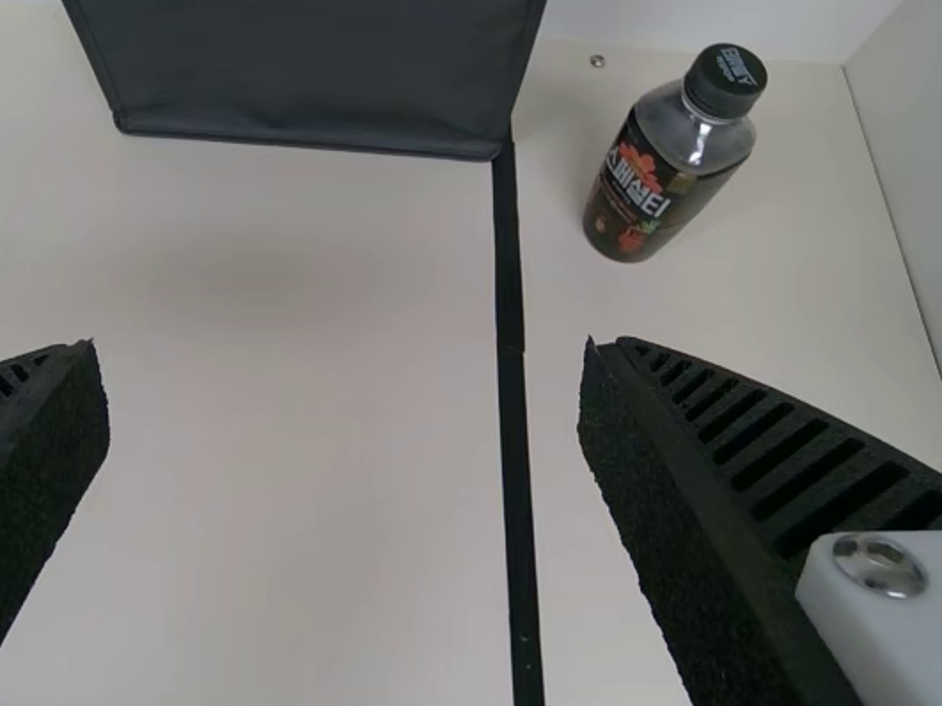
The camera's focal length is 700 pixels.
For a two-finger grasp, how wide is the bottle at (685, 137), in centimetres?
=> around 7.0 centimetres
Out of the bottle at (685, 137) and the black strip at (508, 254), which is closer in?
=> the bottle
